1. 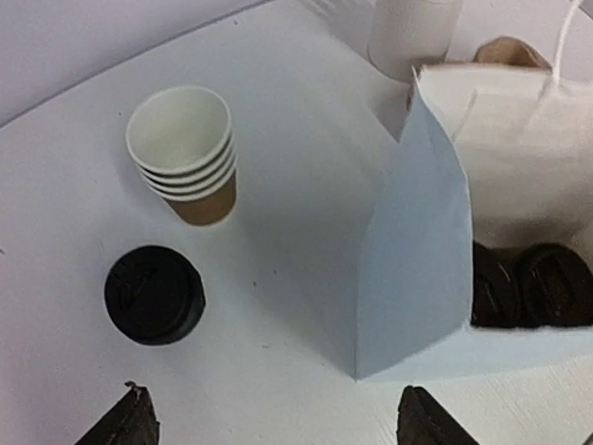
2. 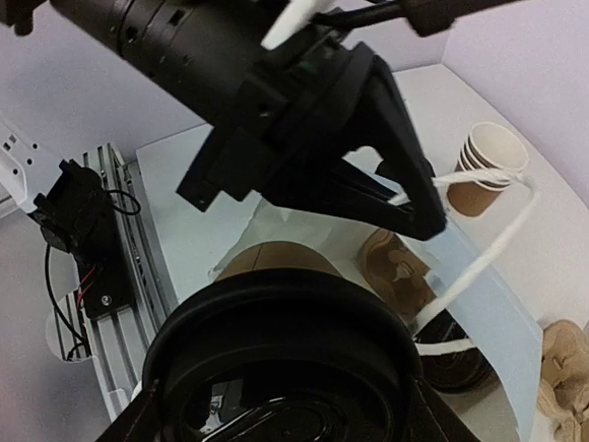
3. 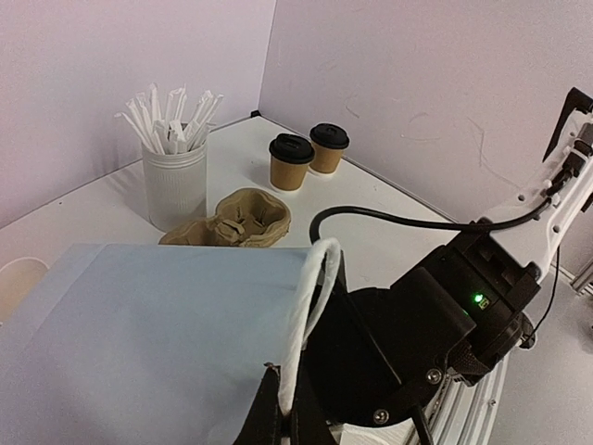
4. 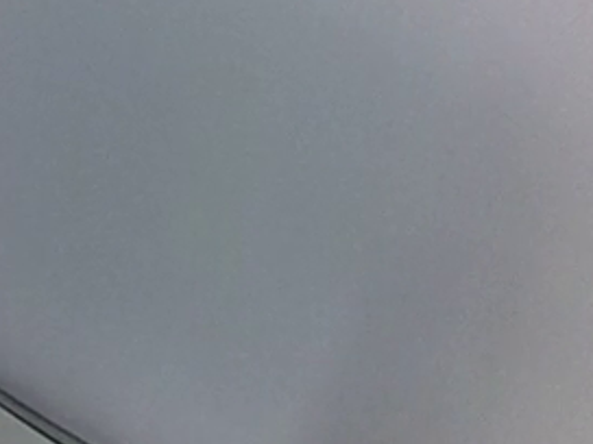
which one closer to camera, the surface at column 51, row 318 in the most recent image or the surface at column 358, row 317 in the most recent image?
That would be the surface at column 358, row 317 in the most recent image.

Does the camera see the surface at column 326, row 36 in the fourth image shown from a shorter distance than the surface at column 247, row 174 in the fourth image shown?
Yes.

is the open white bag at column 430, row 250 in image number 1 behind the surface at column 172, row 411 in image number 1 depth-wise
No.

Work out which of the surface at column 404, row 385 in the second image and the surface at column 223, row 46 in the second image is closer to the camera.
The surface at column 404, row 385 in the second image.

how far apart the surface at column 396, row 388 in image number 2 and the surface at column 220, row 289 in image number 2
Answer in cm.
roughly 5.1cm

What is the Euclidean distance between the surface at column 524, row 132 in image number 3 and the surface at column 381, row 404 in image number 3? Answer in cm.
roughly 69.9cm

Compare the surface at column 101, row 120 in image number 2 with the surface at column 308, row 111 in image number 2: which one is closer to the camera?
The closer one is the surface at column 308, row 111 in image number 2.

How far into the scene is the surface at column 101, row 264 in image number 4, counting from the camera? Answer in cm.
45.9cm or so.

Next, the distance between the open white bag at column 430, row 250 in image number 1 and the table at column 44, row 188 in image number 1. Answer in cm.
The distance is about 45.1cm.

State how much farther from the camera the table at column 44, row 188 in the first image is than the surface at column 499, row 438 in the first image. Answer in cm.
About 11.0cm further away.

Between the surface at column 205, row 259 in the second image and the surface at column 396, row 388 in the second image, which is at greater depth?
My answer is the surface at column 205, row 259 in the second image.

